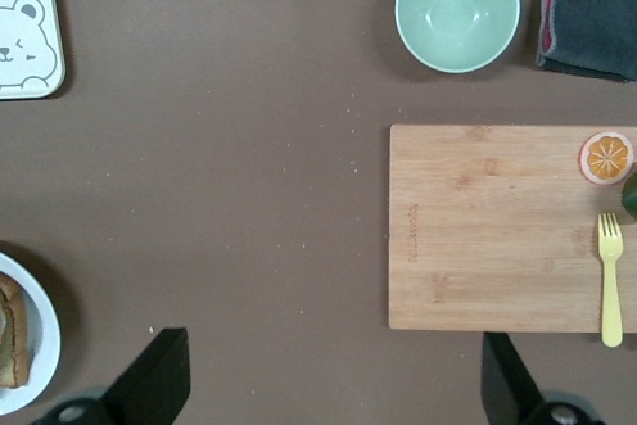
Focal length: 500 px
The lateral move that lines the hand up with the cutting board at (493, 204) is 0.15 metres to the right.
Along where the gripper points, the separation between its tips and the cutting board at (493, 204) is 0.38 metres.
